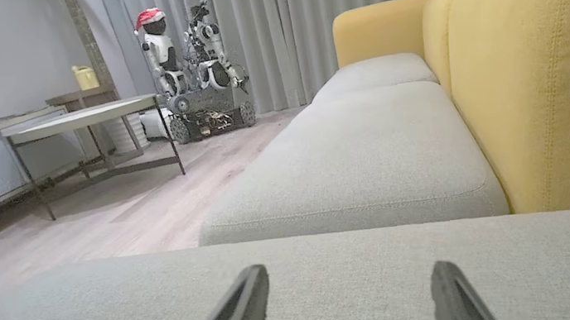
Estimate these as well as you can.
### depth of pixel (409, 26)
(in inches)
The range from the camera to pixel (409, 26) is 109.1 in.

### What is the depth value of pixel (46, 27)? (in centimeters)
Measured from the camera, pixel (46, 27) is 350.4 cm away.

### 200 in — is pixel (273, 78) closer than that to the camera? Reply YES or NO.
YES

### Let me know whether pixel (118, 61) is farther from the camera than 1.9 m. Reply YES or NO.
YES

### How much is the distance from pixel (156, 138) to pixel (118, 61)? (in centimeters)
The vector from pixel (156, 138) to pixel (118, 61) has a length of 79.8 cm.

